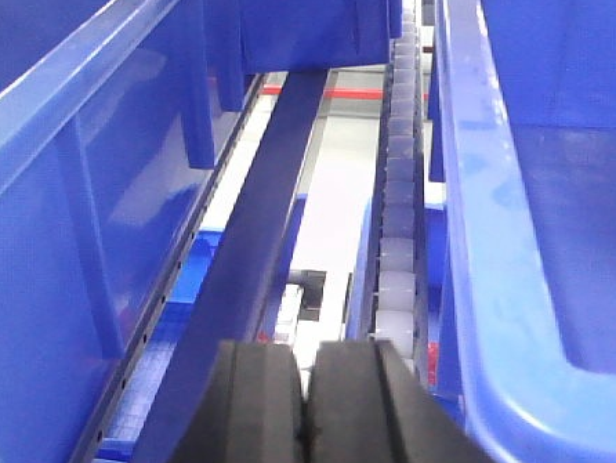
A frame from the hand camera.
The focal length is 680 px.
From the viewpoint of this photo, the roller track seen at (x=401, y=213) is 486 mm away.
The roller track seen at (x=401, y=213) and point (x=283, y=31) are 220 mm apart.
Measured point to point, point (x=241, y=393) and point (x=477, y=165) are 122 mm apart.
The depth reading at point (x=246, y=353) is 106 mm.
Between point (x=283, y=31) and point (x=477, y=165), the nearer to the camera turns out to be point (x=477, y=165).
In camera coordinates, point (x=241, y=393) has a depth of 95 mm.
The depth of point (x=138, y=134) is 356 mm.
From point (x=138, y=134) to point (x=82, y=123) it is 82 mm.
